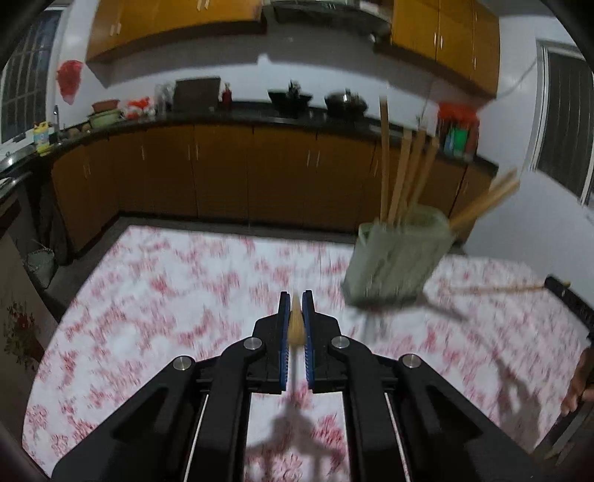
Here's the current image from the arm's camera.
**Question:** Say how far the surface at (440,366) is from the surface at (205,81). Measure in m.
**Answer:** About 2.11 m, straight-line.

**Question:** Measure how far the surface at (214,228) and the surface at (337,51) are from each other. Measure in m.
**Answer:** 1.73 m or so.

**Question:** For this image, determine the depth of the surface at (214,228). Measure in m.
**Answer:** It's 1.57 m away.

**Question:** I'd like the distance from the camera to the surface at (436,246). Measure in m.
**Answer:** Roughly 0.27 m.

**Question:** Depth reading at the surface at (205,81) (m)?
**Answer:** The surface at (205,81) sits about 1.42 m away.

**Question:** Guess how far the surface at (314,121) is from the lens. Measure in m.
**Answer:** Its depth is about 1.26 m.

